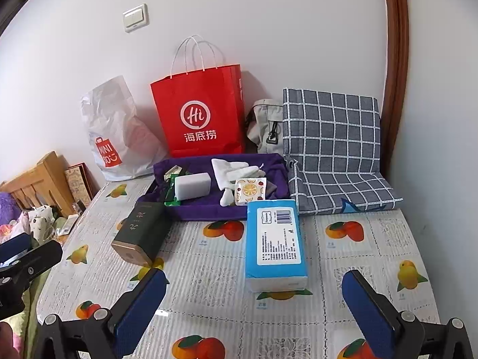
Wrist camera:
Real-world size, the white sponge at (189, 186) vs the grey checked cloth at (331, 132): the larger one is the grey checked cloth.
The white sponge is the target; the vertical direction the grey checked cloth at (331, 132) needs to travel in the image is down.
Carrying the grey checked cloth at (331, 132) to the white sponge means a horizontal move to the left in the frame.
